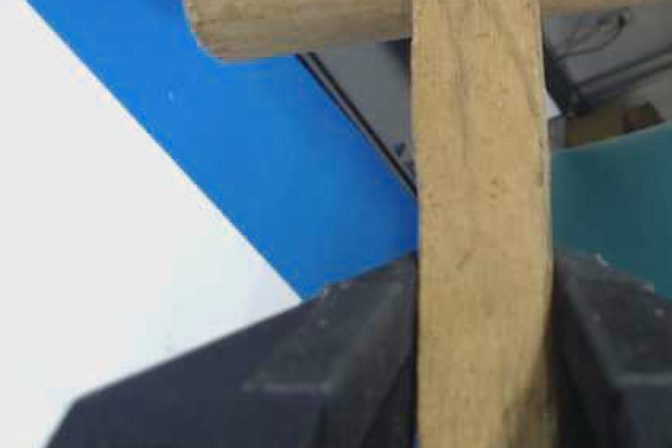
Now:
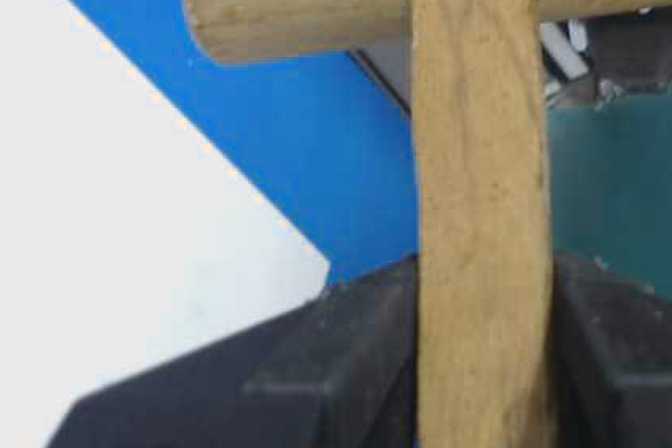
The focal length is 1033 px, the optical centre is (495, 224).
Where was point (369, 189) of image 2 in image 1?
[344, 228]
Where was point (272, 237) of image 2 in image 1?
[247, 273]
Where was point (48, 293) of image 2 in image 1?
[23, 324]
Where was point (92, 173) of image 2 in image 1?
[72, 206]
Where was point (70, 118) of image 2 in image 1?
[52, 150]
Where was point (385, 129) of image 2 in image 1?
[361, 168]
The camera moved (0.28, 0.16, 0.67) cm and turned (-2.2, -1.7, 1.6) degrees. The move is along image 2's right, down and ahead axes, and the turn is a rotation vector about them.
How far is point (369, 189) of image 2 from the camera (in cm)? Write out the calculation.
In image 1: (344, 228)
Lens distortion: small
With the camera's turn undone = (344, 228) rotated by (2.2, 1.7, -1.6) degrees = (375, 192)
Disparity in x = 375 - 369 = 6 px, too small to triangulate
Depth ≈ 58.2 cm
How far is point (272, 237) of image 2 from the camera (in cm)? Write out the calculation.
In image 1: (247, 273)
Lens distortion: small
With the camera's turn undone = (247, 273) rotated by (2.2, 1.7, -1.6) degrees = (280, 240)
Disparity in x = 280 - 272 = 8 px, too small to triangulate
Depth ≈ 47.8 cm
